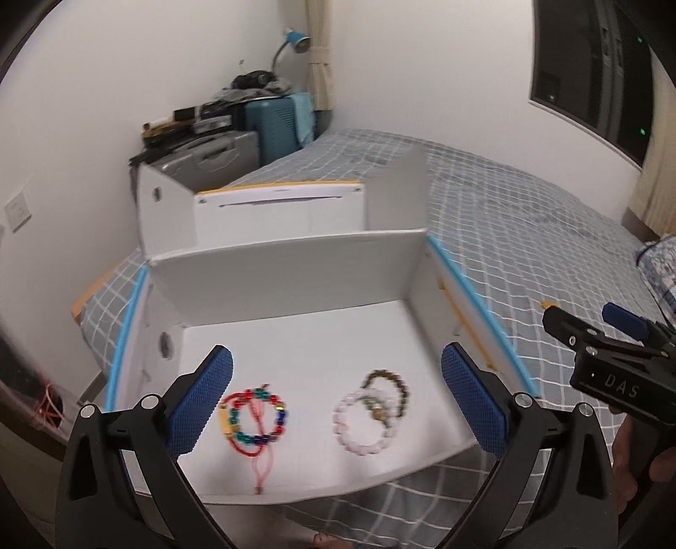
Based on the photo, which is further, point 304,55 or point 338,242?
point 304,55

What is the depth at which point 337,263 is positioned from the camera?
30.3cm

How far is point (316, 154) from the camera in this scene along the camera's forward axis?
3.096ft

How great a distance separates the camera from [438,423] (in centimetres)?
24.1

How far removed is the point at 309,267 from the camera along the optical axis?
0.977 feet

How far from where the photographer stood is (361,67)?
0.952 metres

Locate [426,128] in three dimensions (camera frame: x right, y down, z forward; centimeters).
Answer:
(43.2, -70.9, 103.8)

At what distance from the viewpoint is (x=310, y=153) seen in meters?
0.961

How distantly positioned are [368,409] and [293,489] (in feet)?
0.392

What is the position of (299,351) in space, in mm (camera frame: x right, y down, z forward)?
(-45, 91, 307)

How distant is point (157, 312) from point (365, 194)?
1.418 feet

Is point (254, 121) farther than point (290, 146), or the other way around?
point (290, 146)

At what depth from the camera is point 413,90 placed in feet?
3.094

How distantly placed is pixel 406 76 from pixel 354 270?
3.754ft

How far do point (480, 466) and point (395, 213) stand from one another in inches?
14.61

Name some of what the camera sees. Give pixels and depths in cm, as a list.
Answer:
- teal suitcase (273,123): 87.3 cm

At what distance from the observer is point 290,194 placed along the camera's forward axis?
479mm
